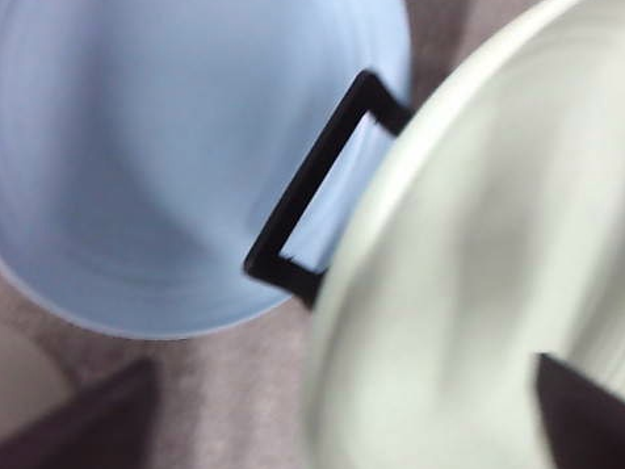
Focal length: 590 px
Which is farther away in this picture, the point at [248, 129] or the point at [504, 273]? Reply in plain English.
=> That's the point at [248, 129].
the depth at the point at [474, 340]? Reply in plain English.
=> The camera is 181 millimetres from the point at [474, 340].
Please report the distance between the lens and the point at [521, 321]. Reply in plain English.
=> Close to 196 millimetres.
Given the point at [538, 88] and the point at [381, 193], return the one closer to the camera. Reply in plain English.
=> The point at [381, 193] is closest.
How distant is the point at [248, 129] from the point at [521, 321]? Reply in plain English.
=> About 149 millimetres, straight-line.
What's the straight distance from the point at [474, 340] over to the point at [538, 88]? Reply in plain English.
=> I'd say 77 millimetres.
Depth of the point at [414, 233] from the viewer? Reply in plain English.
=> The point at [414, 233] sits about 140 millimetres away.
